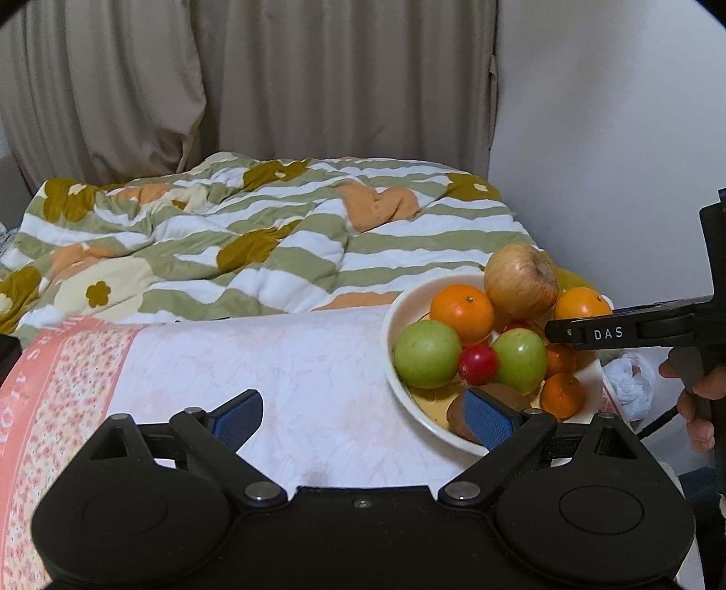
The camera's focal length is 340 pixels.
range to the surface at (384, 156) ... 130.8 centimetres
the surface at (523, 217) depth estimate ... 104.7 centimetres
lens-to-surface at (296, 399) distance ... 26.4 centimetres
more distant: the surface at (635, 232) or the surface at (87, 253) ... The surface at (87, 253)
